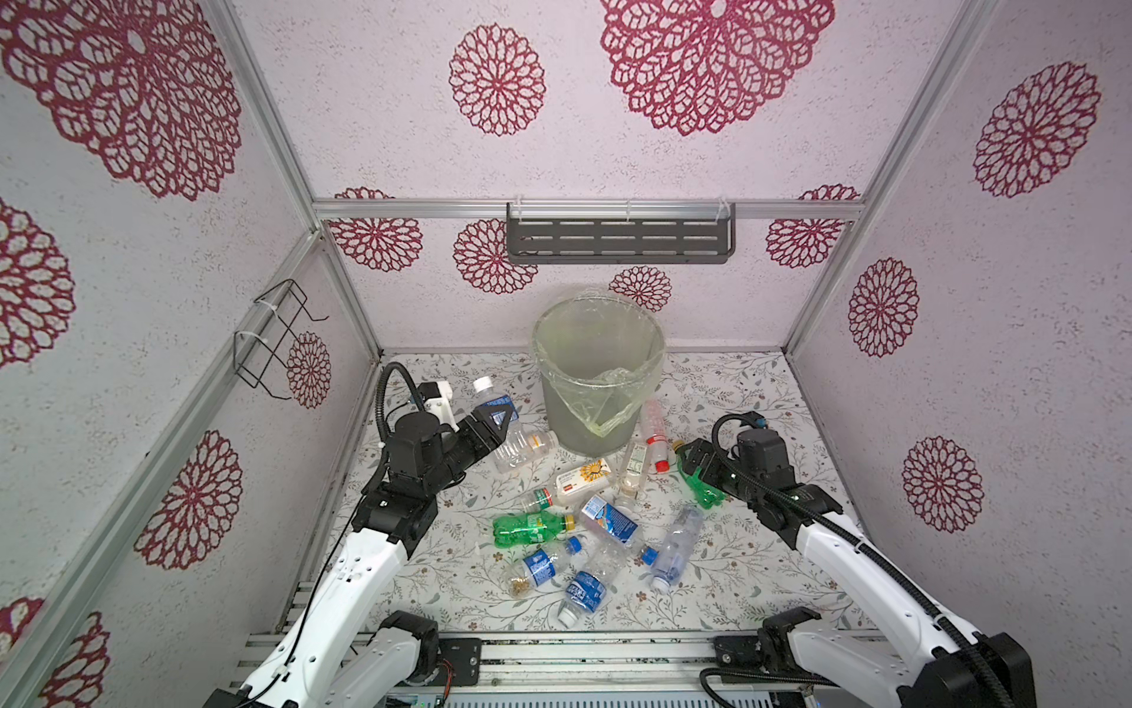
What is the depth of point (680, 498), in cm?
95.3
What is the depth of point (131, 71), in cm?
56.8
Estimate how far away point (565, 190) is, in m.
0.935
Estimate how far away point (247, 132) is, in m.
0.780
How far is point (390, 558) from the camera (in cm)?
50.6
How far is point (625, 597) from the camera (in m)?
0.823
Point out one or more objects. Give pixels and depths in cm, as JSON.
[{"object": "white bottle red cap", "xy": [652, 419], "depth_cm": 102.0}, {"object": "grey mesh waste bin", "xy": [599, 367], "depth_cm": 80.9}, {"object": "green soda bottle yellow cap", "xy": [539, 526], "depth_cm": 85.6}, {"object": "pepsi bottle blue cap", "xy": [537, 567], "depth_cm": 80.5}, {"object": "translucent green bin liner", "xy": [589, 346], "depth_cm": 97.2}]
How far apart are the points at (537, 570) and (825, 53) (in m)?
1.034
